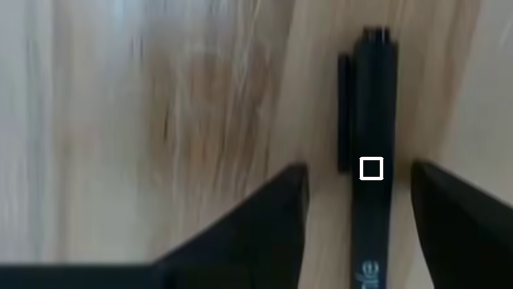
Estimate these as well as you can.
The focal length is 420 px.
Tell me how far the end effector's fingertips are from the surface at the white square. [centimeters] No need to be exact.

1cm

